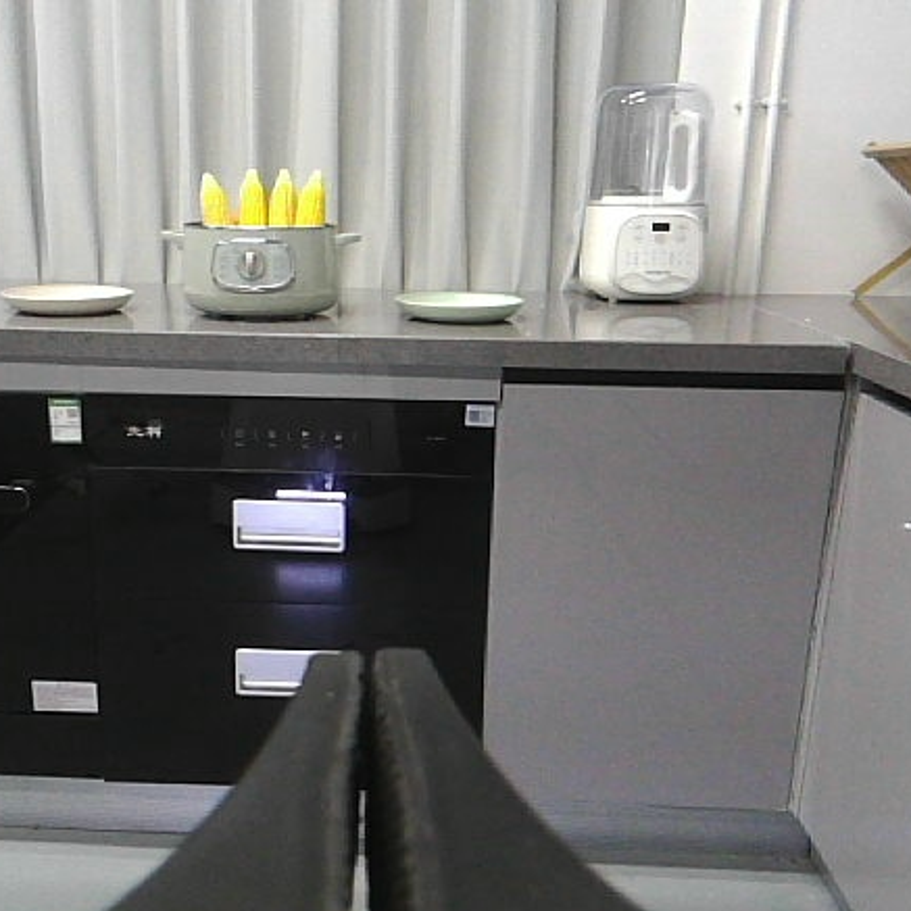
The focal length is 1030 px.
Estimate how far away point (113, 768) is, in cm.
163.4
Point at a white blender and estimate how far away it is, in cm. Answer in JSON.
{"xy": [643, 251], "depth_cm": 177.7}
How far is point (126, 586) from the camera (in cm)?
154.3
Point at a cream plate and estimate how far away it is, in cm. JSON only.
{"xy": [48, 301], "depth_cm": 152.7}
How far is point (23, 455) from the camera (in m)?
1.493
